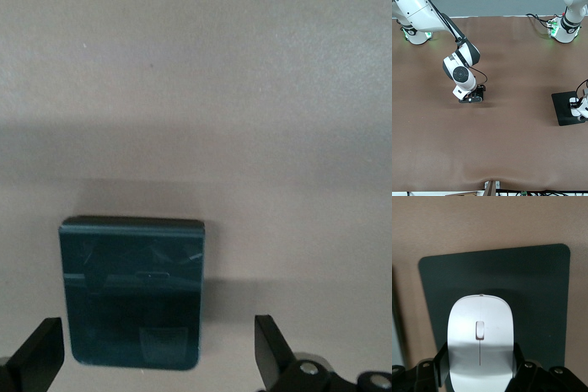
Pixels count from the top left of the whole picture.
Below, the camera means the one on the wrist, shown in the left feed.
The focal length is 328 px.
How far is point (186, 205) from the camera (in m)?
0.166
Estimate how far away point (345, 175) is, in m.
0.157
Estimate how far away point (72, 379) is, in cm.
20.1
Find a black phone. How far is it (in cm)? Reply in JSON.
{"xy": [132, 286], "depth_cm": 16.1}
